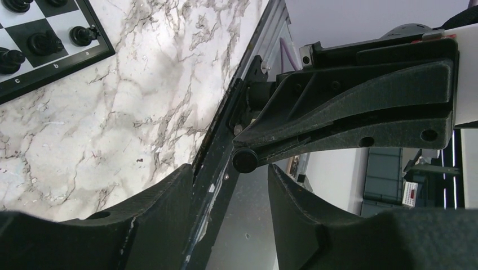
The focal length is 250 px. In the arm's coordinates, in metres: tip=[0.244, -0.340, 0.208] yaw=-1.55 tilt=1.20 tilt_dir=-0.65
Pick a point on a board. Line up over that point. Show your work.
Board: at (44, 68)
Where the gripper would land: (75, 151)
Error right in the image ≈ -0.031 m
Error up in the image ≈ 0.076 m
Image right, in the arm's axes = (cos(yaw), sin(yaw)) = (cos(-1.55), sin(-1.55)) = (0.021, -1.000)
Image up, in the arm's axes = (-sin(yaw), cos(yaw)) = (1.000, 0.021)
Move = error right * image right + error up * image up = -0.031 * (0.021, -1.000) + 0.076 * (1.000, 0.021) = (0.075, 0.033) m
Target = tip + move = (0.244, -0.340) + (0.075, 0.033) = (0.319, -0.307) m
Length of the move = sqrt(0.075^2 + 0.033^2) = 0.082 m
Lined up before the move (within 0.02 m)? 0.082 >= 0.02, so no
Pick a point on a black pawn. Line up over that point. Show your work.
Black pawn: at (12, 57)
Where the gripper would land: (75, 151)
Error right in the image ≈ -0.053 m
Error up in the image ≈ 0.079 m
Image right, in the arm's axes = (cos(yaw), sin(yaw)) = (cos(-1.55), sin(-1.55)) = (0.021, -1.000)
Image up, in the arm's axes = (-sin(yaw), cos(yaw)) = (1.000, 0.021)
Move = error right * image right + error up * image up = -0.053 * (0.021, -1.000) + 0.079 * (1.000, 0.021) = (0.078, 0.055) m
Target = tip + move = (0.244, -0.340) + (0.078, 0.055) = (0.322, -0.285) m
Length of the move = sqrt(0.078^2 + 0.055^2) = 0.095 m
Lined up before the move (within 0.02 m)? 0.095 >= 0.02, so no
